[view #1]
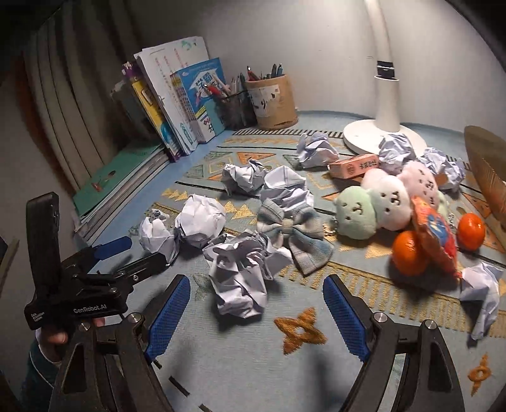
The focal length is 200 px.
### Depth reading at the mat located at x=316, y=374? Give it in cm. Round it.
11 cm

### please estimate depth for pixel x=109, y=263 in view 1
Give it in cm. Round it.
26 cm

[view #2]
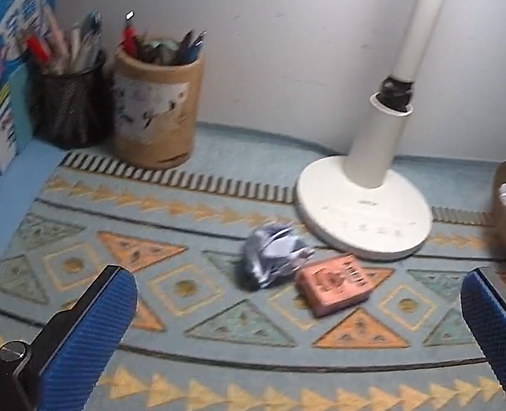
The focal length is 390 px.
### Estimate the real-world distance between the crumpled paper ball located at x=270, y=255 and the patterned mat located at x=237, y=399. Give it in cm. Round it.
12 cm

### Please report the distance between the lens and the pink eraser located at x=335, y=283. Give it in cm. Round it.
32 cm

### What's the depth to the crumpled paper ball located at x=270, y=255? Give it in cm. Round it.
32 cm

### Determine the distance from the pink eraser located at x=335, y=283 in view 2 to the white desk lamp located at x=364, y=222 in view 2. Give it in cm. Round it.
10 cm

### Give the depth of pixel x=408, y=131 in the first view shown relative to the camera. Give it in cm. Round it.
25 cm

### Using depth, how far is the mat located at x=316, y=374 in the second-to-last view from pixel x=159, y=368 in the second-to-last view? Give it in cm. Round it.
14 cm

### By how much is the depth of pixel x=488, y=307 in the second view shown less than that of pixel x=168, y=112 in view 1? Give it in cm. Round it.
27 cm

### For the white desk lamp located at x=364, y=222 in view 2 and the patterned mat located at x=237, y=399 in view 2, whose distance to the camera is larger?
the white desk lamp

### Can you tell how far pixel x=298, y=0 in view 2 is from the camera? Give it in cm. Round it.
38 cm

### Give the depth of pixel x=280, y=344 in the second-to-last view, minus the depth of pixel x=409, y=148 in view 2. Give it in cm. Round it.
-36 cm

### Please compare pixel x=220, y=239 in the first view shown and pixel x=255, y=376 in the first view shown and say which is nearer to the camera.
pixel x=255, y=376 in the first view shown

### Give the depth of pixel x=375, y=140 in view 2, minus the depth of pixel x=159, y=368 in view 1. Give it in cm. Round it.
26 cm

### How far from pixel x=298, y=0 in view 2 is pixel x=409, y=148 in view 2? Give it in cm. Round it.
25 cm

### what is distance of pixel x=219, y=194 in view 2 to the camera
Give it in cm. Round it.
41 cm

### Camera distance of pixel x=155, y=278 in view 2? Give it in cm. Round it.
32 cm

